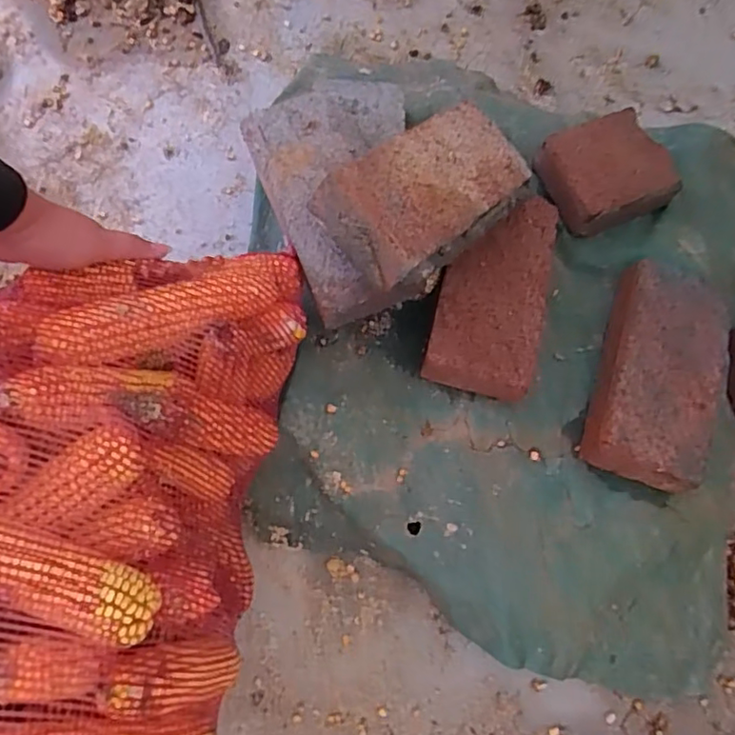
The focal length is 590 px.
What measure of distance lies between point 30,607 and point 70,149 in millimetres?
638

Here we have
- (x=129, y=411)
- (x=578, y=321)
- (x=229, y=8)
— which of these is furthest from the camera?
(x=229, y=8)

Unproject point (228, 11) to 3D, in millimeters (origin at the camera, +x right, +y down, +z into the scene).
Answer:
(-205, -523, 871)

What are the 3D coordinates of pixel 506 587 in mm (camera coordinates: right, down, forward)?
(140, 223, 601)

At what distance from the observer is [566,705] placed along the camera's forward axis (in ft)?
2.19

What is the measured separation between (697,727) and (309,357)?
1.961 ft

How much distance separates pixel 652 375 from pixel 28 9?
967mm

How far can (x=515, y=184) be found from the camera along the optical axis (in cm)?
60.8

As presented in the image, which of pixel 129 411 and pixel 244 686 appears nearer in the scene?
pixel 129 411

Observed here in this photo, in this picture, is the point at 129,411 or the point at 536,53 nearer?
the point at 129,411

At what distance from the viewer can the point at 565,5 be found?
2.962ft

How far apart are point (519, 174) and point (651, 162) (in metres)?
0.17

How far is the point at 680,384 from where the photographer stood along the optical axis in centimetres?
61.6

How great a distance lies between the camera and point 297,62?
0.84m

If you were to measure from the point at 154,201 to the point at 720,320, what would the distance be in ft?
2.33

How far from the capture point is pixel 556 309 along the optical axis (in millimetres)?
692

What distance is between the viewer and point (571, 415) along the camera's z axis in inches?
25.74

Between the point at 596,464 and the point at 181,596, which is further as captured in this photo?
the point at 596,464

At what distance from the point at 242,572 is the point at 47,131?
65.7 cm

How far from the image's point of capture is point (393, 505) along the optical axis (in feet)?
2.06

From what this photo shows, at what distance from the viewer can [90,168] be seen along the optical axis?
0.80m

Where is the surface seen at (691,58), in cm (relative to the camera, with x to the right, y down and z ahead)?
(47.6, -45.4, 87.0)

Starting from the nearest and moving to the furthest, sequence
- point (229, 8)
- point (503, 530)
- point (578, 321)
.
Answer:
point (503, 530) → point (578, 321) → point (229, 8)
